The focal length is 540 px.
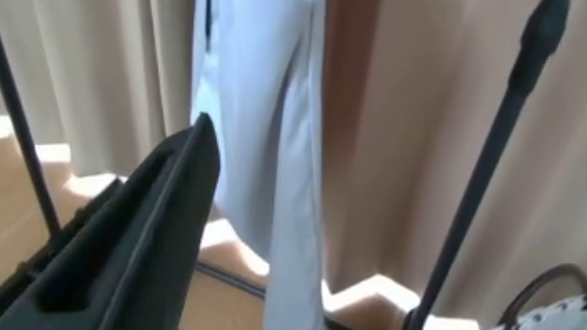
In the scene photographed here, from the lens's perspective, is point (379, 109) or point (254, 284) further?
point (254, 284)

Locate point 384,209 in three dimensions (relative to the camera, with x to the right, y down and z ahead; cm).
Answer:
(17.6, 8.4, 101.3)

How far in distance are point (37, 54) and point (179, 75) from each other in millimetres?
407

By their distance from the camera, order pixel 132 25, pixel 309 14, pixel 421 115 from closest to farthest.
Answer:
1. pixel 309 14
2. pixel 421 115
3. pixel 132 25

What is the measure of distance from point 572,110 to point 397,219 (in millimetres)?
424

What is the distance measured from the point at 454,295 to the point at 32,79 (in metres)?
1.02

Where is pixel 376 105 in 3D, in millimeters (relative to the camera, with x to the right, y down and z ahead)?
(136, -94, 859)

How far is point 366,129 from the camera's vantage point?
35.44 inches

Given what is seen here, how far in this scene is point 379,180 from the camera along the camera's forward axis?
0.97 meters

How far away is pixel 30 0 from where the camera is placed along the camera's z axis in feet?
3.71

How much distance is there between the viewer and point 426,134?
85.4cm

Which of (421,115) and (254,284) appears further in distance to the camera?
(254,284)

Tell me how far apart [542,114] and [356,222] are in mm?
457

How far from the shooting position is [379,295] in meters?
1.17

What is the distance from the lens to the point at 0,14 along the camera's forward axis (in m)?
1.16

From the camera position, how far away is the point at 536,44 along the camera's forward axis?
45.7 cm

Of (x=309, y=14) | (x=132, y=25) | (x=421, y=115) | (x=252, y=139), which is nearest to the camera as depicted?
(x=309, y=14)

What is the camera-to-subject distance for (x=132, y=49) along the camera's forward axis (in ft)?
3.71

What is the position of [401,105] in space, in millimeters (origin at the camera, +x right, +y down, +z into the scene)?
(172, -92, 837)

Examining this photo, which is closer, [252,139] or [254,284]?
[252,139]

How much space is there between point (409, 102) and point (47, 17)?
67.7 cm

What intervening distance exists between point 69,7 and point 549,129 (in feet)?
2.81

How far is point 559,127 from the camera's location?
2.342 ft
